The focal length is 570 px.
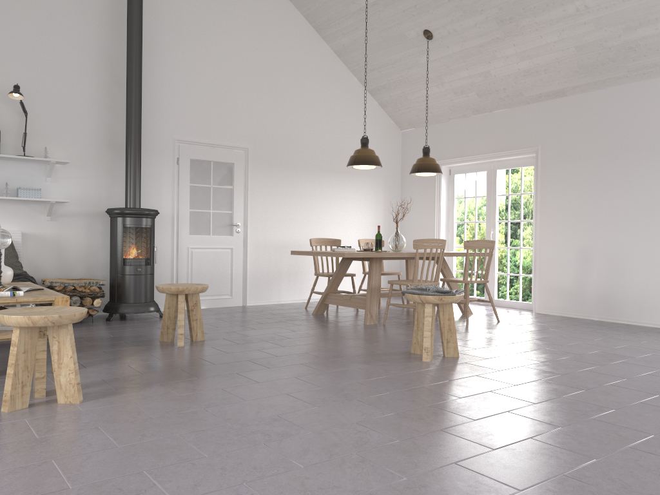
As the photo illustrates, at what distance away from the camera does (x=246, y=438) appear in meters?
2.47

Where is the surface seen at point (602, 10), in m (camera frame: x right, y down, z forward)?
(2.72, -2.36, 5.69)

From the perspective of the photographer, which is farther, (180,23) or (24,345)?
(180,23)

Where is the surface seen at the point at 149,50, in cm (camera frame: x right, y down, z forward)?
(-211, -230, 669)

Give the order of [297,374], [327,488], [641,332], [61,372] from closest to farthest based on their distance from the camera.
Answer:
[327,488] < [61,372] < [297,374] < [641,332]

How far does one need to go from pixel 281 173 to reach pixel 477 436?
5720 millimetres

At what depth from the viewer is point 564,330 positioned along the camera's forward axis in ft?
18.7

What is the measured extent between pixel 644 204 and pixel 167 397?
5.38 metres

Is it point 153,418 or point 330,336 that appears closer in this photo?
point 153,418

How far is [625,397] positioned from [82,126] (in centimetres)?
575

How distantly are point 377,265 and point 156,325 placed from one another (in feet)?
7.85

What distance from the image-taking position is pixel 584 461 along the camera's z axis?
2.26 meters

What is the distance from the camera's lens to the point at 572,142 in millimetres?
6789

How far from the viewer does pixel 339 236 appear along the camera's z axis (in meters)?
8.40

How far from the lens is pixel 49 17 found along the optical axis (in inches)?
238

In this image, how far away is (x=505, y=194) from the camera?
25.5 ft

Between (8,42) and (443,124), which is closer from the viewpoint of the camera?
(8,42)

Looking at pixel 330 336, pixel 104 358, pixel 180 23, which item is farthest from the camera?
pixel 180 23

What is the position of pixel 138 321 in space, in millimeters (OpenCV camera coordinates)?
(-1981, 769, 5906)

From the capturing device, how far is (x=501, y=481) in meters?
2.06

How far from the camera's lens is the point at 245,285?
7.50 metres

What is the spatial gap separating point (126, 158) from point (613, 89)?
5436 millimetres

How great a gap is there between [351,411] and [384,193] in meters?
6.30
